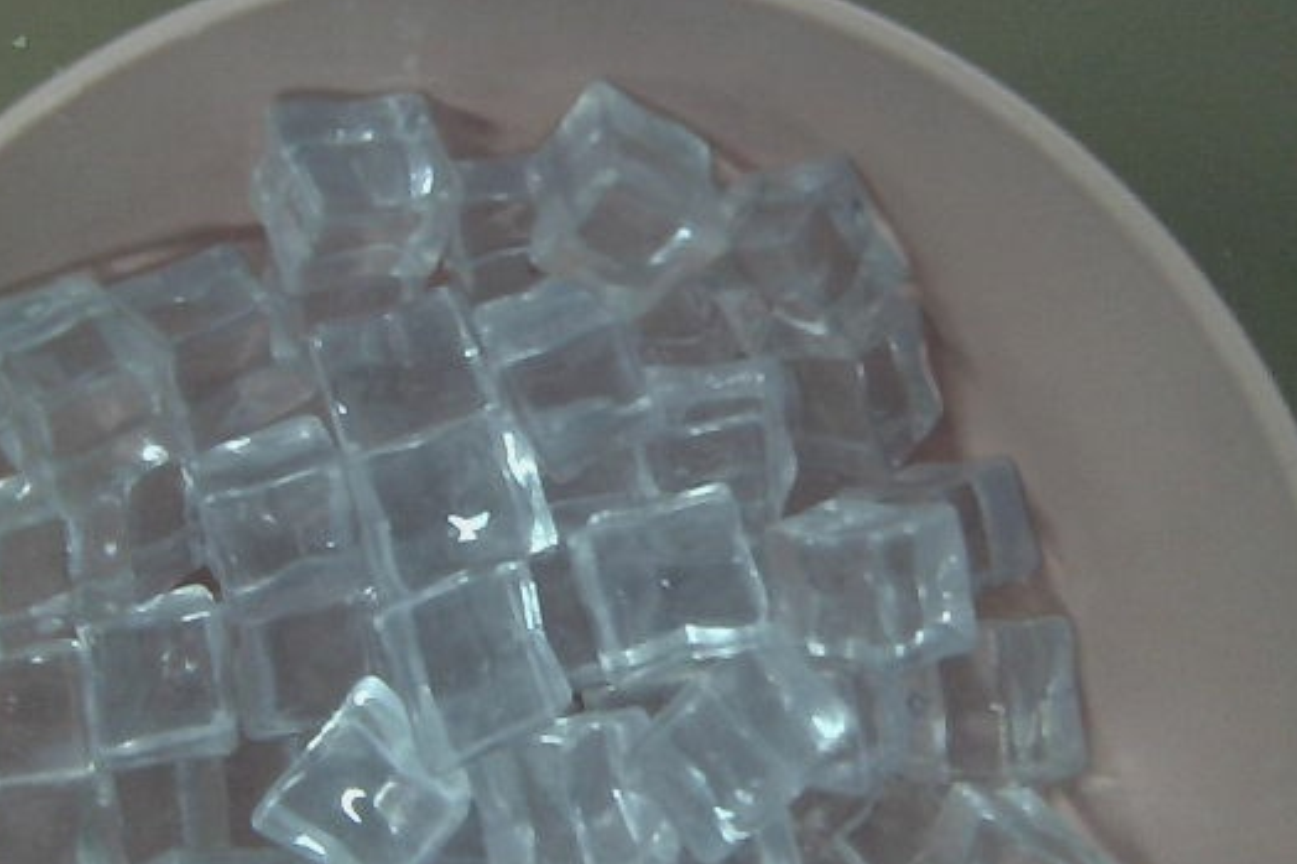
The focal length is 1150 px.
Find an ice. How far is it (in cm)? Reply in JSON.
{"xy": [362, 808], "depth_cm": 16.7}
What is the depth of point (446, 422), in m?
0.172
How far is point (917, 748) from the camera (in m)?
0.175
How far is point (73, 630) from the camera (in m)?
0.167
